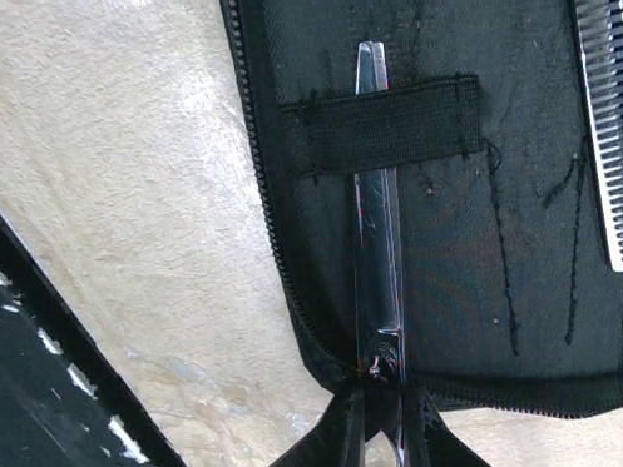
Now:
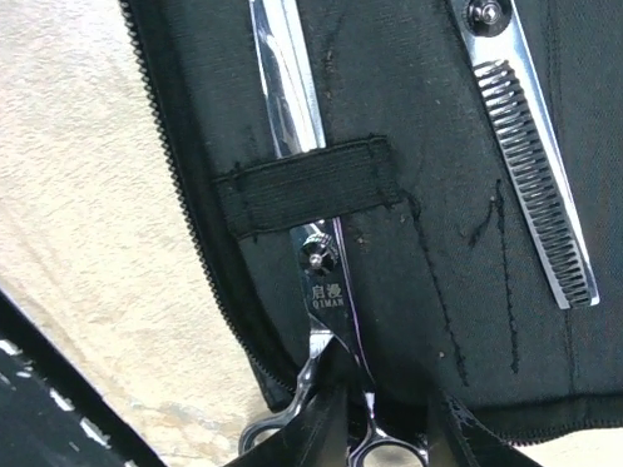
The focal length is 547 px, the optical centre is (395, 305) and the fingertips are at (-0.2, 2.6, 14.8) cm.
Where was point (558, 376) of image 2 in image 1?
[610, 349]
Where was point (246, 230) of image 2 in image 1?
[308, 170]
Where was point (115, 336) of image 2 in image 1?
[123, 278]
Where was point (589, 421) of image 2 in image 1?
out of view
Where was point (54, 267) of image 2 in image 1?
[66, 192]
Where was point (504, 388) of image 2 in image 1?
[554, 359]
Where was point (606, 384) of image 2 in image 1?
out of view
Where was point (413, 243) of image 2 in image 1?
[484, 198]
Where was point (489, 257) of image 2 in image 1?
[561, 219]
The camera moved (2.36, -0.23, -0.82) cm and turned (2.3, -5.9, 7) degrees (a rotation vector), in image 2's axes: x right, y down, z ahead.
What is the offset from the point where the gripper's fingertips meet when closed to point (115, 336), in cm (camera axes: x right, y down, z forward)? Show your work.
In image 1: (123, 278)
Lens distortion: small
Corrected for the turn = (123, 278) rotated by (-2.3, 5.9, -7) degrees = (190, 329)
Disparity in x = 190 − 115 = 75 px
Pixels from centre = 190 − 395 = -205 px
Depth = (focal length × move right − pixels from centre × move ahead) / disparity = (547 × 2.36 − (-205) × (-0.82)) / 75 = (1290.92 − 168.1) / 75 = 1122.82 / 75 = 15.0 cm
Right of the camera = (x − centre x) × depth / focal length = (115 − 395) × 15.0 / 547 = -7.7 cm
Down from the camera = (y − centre y) × depth / focal length = (336 − 305) × 15.0 / 547 = 0.9 cm
Offset = (right, down, depth) − fingertips = (-7.7, 0.9, 15.0) − (-0.2, 2.6, 14.8) = (-7.5, -1.7, 0.2) cm
If I closed now, would that point be between the fingertips? no
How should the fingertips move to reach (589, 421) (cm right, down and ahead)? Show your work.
In image 1: out of view, so can't triangulate
Depth ≈ 14.9 cm
Right of the camera = (x − centre x) × depth / focal length = (589 − 395) × 14.9 / 547 = 5.3 cm
Down from the camera = (y − centre y) × depth / focal length = (421 − 305) × 14.9 / 547 = 3.2 cm
Offset = (right, down, depth) − fingertips = (5.3, 3.2, 14.9) − (-0.2, 2.6, 14.8) = (5.5, 0.6, 0.1) cm
If I closed now, would that point be between the fingertips? no
